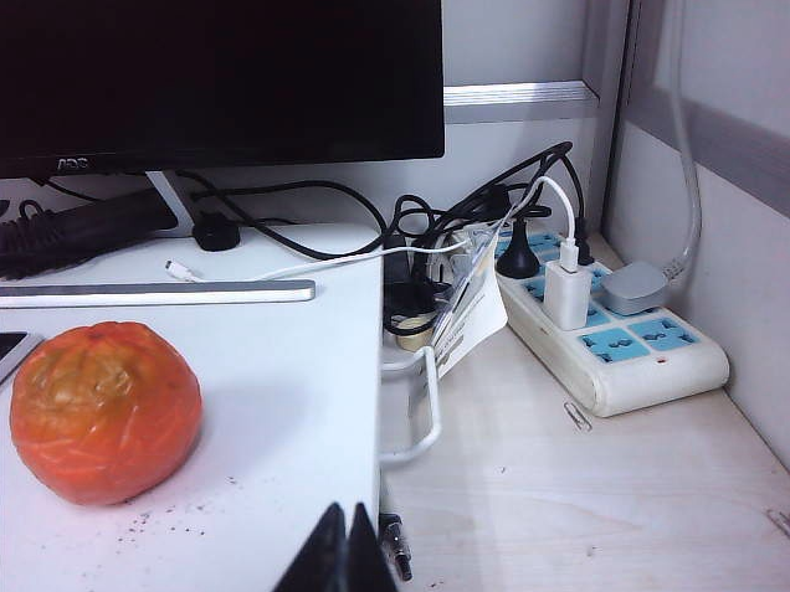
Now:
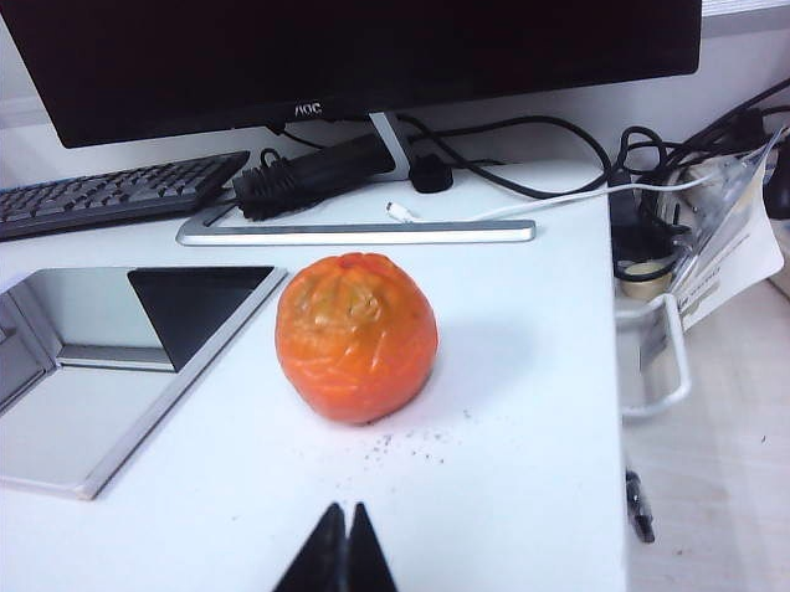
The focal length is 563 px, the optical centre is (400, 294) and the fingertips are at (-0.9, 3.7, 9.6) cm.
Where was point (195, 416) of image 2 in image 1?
out of view
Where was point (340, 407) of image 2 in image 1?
[87, 490]
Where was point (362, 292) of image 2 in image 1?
[110, 366]
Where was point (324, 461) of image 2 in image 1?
[70, 550]
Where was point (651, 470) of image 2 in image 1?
[412, 510]
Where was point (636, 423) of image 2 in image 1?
[400, 467]
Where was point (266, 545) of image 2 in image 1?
out of view
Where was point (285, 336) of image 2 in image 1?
[19, 418]
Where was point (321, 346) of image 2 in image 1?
[61, 426]
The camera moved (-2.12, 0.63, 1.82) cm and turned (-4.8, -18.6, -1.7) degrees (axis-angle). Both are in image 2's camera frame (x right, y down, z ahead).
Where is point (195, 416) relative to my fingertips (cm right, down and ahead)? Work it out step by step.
Same point in image 1: out of view, so can't triangulate
Depth by eye ≈ 28.7 cm
Right of the camera = (x - centre x) * depth / focal length = (195 - 400) * 28.7 / 563 = -10.5 cm
Down from the camera = (y - centre y) * depth / focal length = (416 - 294) * 28.7 / 563 = 6.2 cm
Offset = (right, down, depth) - fingertips = (-10.5, 6.2, 28.7) - (-0.9, 3.7, 9.6) = (-9.6, 2.5, 19.1) cm
If I closed now, would that point be between the fingertips? no
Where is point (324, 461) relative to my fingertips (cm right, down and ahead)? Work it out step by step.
Same point in image 1: (70, 550)
Lens distortion: small
Corrected for the turn = (70, 550) rotated by (4.8, 18.6, 1.7) degrees = (283, 463)
Disparity in x = 283 - 324 = -41 px
Pixels from centre = 283 - 400 = -117 px
Depth = (focal length * move right - pixels from centre * move ahead) / disparity = (563 * (-2.12) - (-117) * 1.82) / (-41) = (-1193.56 - (-212.94)) / (-41) = -980.62 / (-41) = 23.9 cm
Right of the camera = (x - centre x) * depth / focal length = (324 - 400) * 23.9 / 563 = -3.2 cm
Down from the camera = (y - centre y) * depth / focal length = (461 - 294) * 23.9 / 563 = 7.1 cm
Offset = (right, down, depth) - fingertips = (-3.2, 7.1, 23.9) - (-0.9, 3.7, 9.6) = (-2.3, 3.4, 14.3) cm
If I closed now, would that point be between the fingertips? no
